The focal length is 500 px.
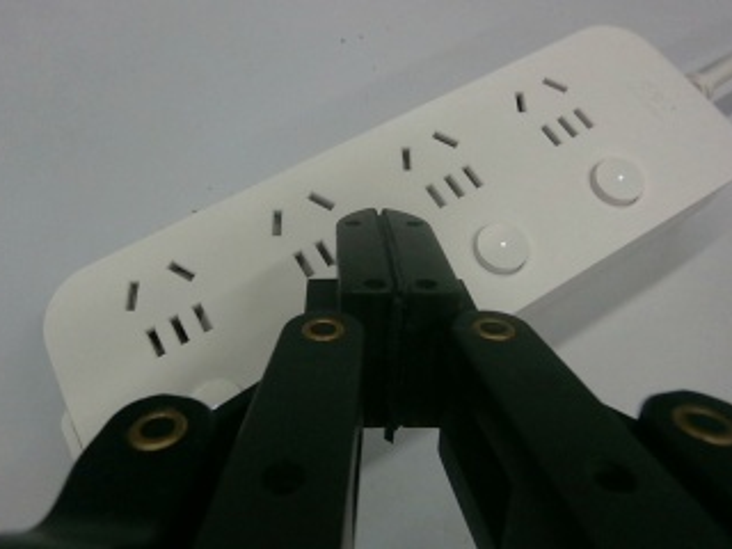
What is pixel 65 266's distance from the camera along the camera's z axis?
0.159 m

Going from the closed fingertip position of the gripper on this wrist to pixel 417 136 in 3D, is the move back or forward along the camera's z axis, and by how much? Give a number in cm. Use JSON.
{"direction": "forward", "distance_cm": 4.0}

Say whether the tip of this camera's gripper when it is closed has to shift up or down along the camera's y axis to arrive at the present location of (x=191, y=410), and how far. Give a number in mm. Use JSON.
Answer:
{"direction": "down", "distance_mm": 22}

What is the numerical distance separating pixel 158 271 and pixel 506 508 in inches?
4.00

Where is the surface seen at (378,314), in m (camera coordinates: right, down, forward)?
(0.002, 0.007, 0.084)

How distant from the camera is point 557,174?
14.6 centimetres

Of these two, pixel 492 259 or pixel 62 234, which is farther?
pixel 62 234

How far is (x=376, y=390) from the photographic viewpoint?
8.7 cm

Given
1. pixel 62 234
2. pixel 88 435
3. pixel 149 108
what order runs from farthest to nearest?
pixel 149 108, pixel 62 234, pixel 88 435

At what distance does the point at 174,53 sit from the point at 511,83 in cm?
13.2

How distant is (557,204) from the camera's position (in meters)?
0.142

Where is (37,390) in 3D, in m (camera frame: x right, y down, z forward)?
(-0.099, 0.035, 0.145)

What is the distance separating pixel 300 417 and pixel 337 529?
16mm

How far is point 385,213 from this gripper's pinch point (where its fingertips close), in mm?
13

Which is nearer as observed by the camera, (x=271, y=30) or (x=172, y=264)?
(x=172, y=264)

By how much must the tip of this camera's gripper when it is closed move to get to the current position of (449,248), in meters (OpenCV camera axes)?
(0.023, -0.003, 0.028)

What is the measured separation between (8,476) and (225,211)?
98mm

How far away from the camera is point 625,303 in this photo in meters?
0.168

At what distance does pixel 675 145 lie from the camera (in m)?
0.153

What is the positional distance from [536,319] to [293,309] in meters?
0.083

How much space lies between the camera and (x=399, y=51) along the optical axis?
0.204 m

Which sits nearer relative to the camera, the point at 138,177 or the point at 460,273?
the point at 460,273

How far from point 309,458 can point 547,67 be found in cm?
15.2

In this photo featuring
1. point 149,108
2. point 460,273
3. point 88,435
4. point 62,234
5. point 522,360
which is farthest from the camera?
point 149,108

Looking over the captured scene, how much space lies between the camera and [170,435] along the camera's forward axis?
0.195 feet

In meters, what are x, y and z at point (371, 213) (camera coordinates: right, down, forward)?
(0.001, -0.014, 0.117)

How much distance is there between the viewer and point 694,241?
178 mm
